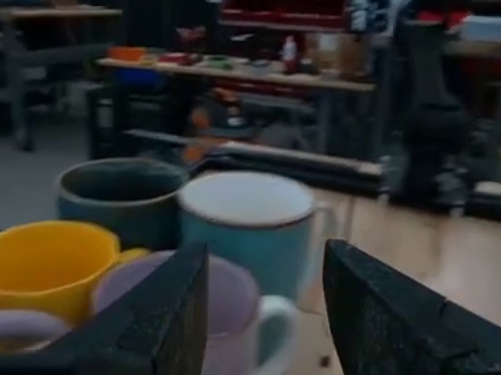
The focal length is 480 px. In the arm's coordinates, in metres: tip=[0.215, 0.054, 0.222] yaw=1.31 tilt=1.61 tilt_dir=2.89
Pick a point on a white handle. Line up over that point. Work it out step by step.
White handle: pixel (278, 309)
Where the gripper would land: below the image
Offset right in the image ≈ 0.026 m
Offset up in the image ≈ 0.144 m
Image right, in the arm's axes = (cos(yaw), sin(yaw)) = (cos(1.31), sin(1.31)) = (0.258, 0.966)
Image up, in the arm's axes = (-sin(yaw), cos(yaw)) = (-0.966, 0.258)
Move = offset right * image right + offset up * image up = 0.026 * (0.258, 0.966) + 0.144 * (-0.966, 0.258) = (-0.132, 0.062) m
Goal = tip + move = (0.215, 0.054) + (-0.132, 0.062) = (0.083, 0.116) m
Distance to move = sqrt((-0.132)^2 + 0.062^2) = 0.146 m
Lined up before moving (within 0.02 m)? 0.146 >= 0.02, so no
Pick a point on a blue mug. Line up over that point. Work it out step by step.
Blue mug: pixel (251, 213)
Where the gripper would land: below the image
Offset right in the image ≈ 0.008 m
Offset up in the image ≈ 0.198 m
Image right, in the arm's axes = (cos(yaw), sin(yaw)) = (cos(1.31), sin(1.31)) = (0.258, 0.966)
Image up, in the arm's axes = (-sin(yaw), cos(yaw)) = (-0.966, 0.258)
Move = offset right * image right + offset up * image up = 0.008 * (0.258, 0.966) + 0.198 * (-0.966, 0.258) = (-0.189, 0.059) m
Goal = tip + move = (0.215, 0.054) + (-0.189, 0.059) = (0.026, 0.113) m
Distance to move = sqrt((-0.189)^2 + 0.059^2) = 0.198 m
Lined up before moving (within 0.02 m)? 0.198 >= 0.02, so no
